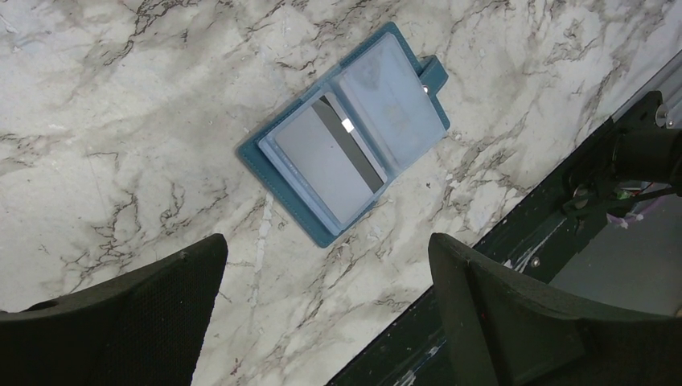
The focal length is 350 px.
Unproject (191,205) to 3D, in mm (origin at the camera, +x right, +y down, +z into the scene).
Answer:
(-103, 5, 233)

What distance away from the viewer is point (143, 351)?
0.283 ft

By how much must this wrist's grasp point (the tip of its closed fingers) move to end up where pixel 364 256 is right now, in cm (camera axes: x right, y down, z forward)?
(2.5, 3.2, 15.3)

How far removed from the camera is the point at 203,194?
0.23 m

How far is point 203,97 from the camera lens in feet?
0.73

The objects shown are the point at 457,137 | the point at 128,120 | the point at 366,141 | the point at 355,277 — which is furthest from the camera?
the point at 457,137

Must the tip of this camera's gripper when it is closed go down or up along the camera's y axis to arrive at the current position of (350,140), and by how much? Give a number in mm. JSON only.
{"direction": "up", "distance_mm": 61}

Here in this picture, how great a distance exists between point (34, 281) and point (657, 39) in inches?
26.41

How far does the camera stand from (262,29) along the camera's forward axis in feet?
0.76

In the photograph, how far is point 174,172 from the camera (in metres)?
0.23

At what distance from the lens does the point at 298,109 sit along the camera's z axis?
0.785 ft

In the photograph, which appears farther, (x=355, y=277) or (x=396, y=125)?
(x=355, y=277)

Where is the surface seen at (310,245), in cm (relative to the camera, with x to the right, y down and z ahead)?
(-2.7, 3.8, 27.7)

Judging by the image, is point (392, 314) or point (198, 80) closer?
point (198, 80)

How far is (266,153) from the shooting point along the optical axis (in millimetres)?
236

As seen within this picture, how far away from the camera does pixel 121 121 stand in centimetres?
20.7

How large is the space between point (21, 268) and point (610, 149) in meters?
0.56

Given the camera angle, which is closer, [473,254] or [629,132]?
[473,254]

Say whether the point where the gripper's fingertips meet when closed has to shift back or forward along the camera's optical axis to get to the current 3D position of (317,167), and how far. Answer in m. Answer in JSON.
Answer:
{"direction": "forward", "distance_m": 0.104}

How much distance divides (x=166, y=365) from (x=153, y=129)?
16.3 centimetres

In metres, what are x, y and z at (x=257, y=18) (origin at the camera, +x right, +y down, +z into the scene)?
(-0.057, -0.119, 0.229)

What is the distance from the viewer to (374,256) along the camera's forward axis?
0.31 metres

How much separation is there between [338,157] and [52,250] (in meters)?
0.19

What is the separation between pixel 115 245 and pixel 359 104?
0.19m

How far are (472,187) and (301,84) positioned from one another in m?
0.20

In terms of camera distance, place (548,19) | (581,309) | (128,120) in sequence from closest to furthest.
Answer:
(581,309)
(128,120)
(548,19)

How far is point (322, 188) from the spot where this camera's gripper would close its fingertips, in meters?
0.11
